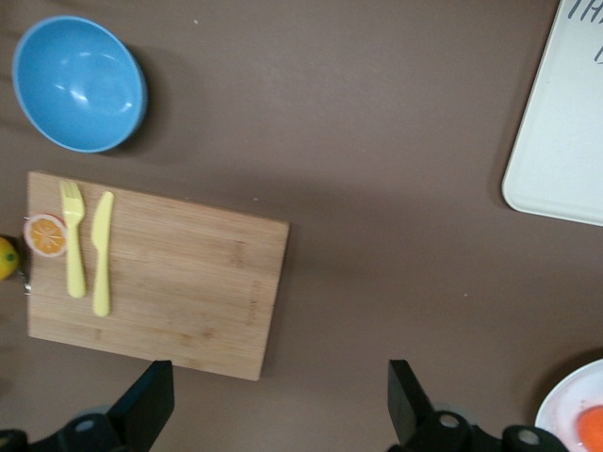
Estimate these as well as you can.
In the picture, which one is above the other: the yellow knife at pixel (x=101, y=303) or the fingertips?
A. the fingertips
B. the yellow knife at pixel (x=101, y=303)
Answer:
B
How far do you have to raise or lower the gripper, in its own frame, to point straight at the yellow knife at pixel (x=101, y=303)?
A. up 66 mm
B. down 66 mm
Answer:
B
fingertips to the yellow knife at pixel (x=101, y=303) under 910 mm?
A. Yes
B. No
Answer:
A
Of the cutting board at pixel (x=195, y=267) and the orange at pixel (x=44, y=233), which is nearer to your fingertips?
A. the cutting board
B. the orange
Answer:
A
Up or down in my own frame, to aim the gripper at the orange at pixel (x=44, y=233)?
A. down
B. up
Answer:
B
